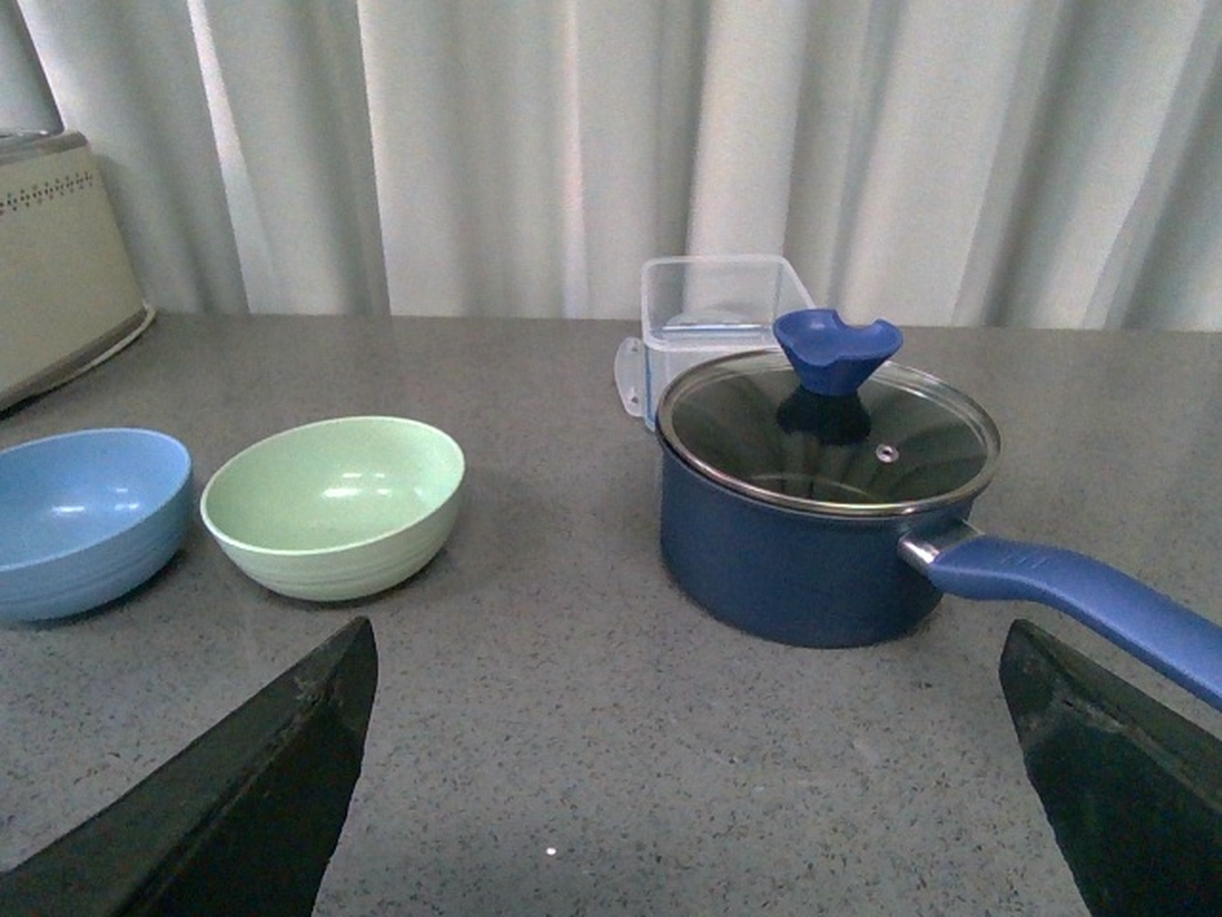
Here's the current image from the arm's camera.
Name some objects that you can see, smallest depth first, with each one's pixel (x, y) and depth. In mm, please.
blue pot with lid: [863, 541], 315 mm
blue bowl: [88, 516], 445 mm
green bowl: [346, 507], 455 mm
beige appliance: [71, 297], 630 mm
clear plastic container: [695, 310], 730 mm

